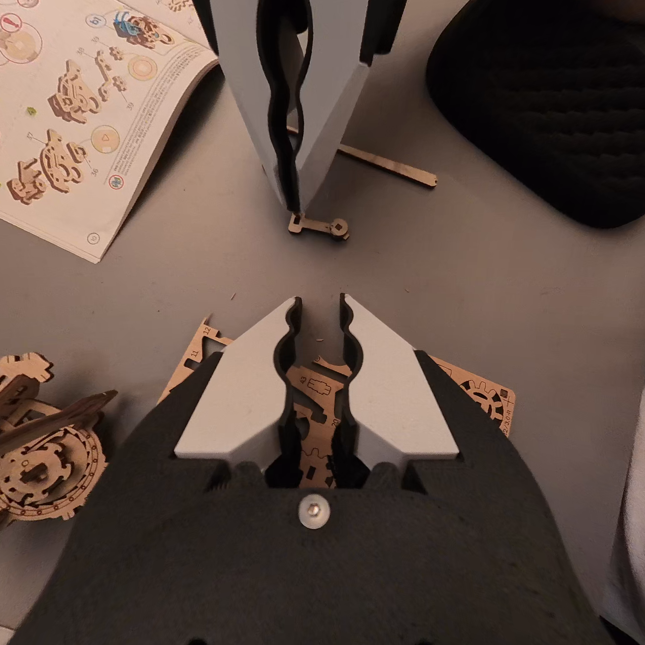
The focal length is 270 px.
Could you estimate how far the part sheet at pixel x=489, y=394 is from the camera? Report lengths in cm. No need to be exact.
About 16 cm.
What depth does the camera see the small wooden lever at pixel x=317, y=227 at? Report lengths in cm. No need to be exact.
16 cm, roughly.
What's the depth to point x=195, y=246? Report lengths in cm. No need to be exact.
It's roughly 16 cm from the lens.
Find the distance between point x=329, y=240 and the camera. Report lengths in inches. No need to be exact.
Approximately 7 in.
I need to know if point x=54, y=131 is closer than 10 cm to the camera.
No
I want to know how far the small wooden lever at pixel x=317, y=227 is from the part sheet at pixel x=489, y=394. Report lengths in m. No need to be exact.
Straight line: 0.14 m.
